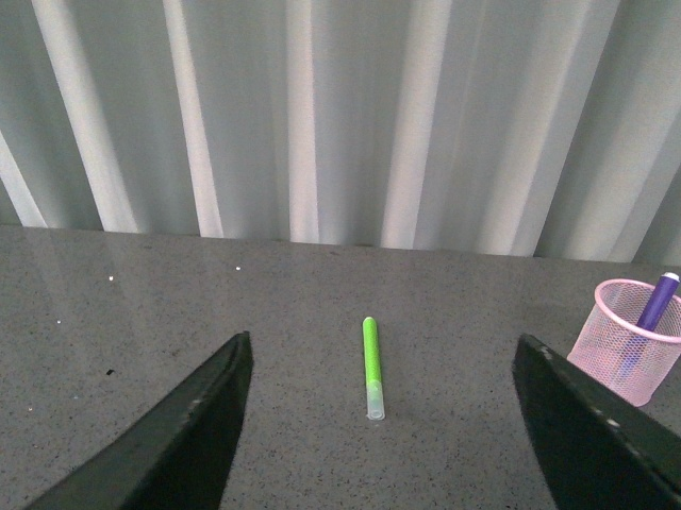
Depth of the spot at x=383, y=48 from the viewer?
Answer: around 544mm
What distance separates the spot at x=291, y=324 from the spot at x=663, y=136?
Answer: around 539mm
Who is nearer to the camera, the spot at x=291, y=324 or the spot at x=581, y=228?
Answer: the spot at x=291, y=324
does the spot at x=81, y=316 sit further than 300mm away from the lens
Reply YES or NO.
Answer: YES
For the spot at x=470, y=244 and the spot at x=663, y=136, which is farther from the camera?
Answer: the spot at x=470, y=244
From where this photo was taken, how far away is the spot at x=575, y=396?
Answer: around 77mm
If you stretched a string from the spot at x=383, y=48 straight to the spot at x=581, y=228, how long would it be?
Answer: around 414mm
